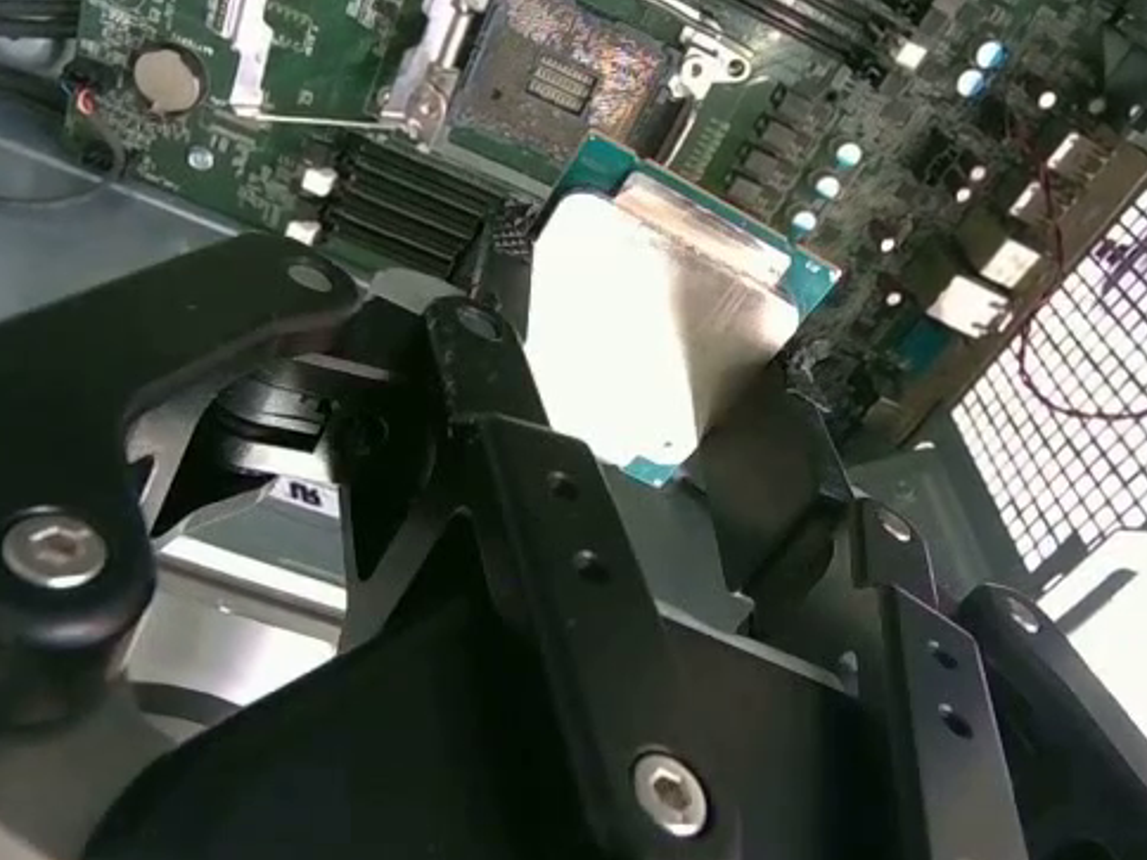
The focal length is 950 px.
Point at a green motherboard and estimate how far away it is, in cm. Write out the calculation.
Location: (366, 31)
Edges: (105, 117), (1115, 117)
Apparent span = 1115 − 105 = 1010 px
Actual span ≈ 32.3 cm
Distance from the camera = focal length × actual span ÷ apparent span = 950 × 32.3 ÷ 1010 = 30.4 cm
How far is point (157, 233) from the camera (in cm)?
30.5
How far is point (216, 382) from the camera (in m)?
0.09
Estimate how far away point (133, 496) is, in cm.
6.9
